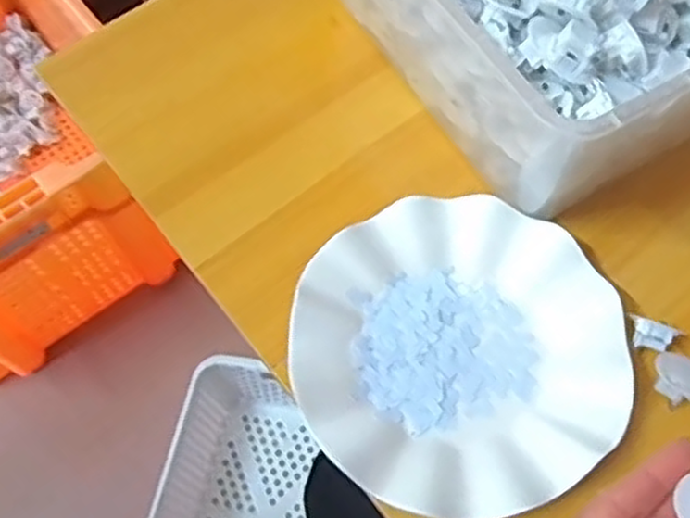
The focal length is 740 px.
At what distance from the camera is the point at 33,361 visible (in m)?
0.962

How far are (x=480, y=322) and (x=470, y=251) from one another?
0.044m

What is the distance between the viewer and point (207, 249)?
0.469 metres

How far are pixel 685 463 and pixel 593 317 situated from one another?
112 millimetres

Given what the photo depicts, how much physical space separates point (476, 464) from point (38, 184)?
1.744 feet

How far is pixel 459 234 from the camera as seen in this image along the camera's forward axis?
44.8 cm

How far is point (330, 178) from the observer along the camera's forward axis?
50.0 centimetres

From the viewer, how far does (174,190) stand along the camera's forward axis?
19.08 inches

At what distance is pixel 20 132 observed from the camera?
3.657 feet

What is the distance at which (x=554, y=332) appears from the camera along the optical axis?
0.425 metres

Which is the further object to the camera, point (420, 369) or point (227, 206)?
point (227, 206)

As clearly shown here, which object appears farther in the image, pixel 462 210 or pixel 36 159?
pixel 36 159

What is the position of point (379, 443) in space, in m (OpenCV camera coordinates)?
(0.019, 0.099, 0.397)

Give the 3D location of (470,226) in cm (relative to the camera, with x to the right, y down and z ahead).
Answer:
(7.7, -2.0, 44.7)

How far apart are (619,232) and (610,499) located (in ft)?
0.649

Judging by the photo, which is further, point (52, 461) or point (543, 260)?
point (52, 461)

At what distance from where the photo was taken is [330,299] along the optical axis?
428 mm

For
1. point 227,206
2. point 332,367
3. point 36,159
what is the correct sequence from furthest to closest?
point 36,159 → point 227,206 → point 332,367

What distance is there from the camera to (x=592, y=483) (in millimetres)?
388

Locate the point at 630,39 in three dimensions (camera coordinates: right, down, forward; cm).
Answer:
(14.2, -10.9, 36.2)

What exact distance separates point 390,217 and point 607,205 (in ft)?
0.476

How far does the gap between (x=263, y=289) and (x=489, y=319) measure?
139 millimetres

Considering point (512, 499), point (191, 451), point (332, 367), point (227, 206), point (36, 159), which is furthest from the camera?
point (36, 159)
